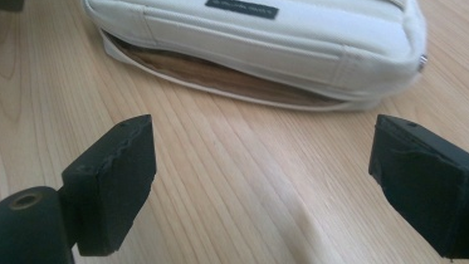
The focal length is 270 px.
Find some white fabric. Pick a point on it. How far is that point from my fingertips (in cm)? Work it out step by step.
Where the fingertips would meet: at (260, 128), depth ≈ 11.2 cm
White fabric: at (340, 47), depth ≈ 14.5 cm
Ahead = object depth - fingertip depth = 14.5 - 11.2 = 3.3 cm
Right of the fingertips ≈ 4.5 cm
Down from the fingertips ≈ -4.1 cm
Total distance = √(ahead² + right² + down²) = √(3.3² + 4.5² + (-4.1)²) = 6.9 cm
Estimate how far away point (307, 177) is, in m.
0.158
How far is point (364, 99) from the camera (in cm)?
16.6
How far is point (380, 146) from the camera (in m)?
0.092
